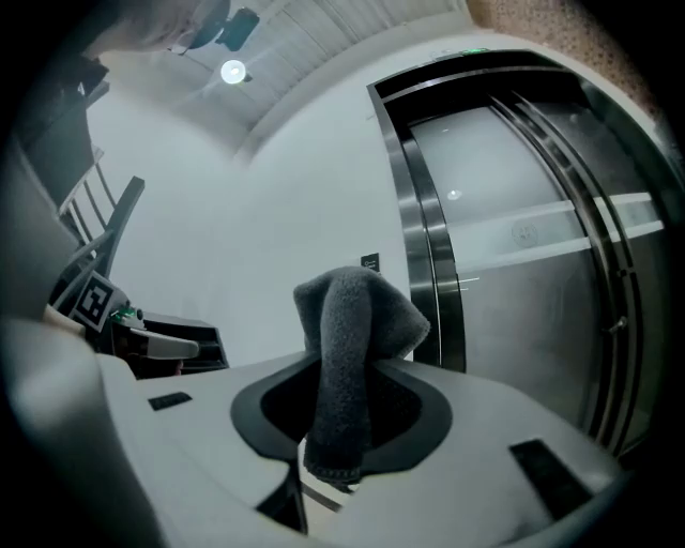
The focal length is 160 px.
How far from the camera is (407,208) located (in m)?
0.577

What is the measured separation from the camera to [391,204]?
0.657 m

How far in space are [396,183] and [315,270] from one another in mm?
556

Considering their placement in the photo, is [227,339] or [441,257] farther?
[227,339]

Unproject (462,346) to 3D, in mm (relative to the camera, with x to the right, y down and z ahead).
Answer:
(434, 279, 472)

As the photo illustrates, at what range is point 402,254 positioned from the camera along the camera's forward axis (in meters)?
0.592

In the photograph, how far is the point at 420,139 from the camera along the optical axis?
797 millimetres

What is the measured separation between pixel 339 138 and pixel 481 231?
1.056m

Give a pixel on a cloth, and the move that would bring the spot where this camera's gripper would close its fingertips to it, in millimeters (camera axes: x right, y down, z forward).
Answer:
[349, 341], offset (11, -11, -19)

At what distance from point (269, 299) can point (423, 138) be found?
142.2 centimetres

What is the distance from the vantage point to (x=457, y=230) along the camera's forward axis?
623 mm

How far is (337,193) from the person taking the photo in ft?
2.768

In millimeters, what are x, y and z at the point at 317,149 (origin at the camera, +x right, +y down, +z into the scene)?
(-194, -921, 1070)

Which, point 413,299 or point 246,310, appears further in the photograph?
point 246,310

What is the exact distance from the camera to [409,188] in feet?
1.936

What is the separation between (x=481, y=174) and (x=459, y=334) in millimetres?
767

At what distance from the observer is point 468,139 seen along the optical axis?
641mm

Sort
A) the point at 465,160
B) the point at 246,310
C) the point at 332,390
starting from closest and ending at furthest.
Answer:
the point at 332,390
the point at 465,160
the point at 246,310
